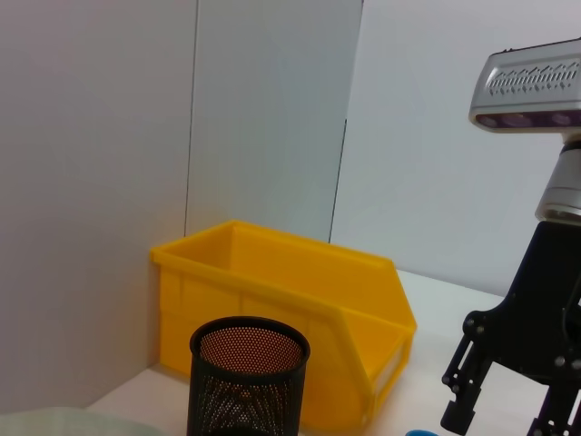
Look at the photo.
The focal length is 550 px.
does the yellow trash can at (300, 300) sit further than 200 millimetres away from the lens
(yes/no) yes
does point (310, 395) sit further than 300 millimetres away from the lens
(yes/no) yes
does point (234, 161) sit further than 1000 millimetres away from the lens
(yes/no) no
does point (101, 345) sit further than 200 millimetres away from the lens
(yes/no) yes
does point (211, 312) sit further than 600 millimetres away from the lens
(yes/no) no
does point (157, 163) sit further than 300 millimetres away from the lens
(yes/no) yes
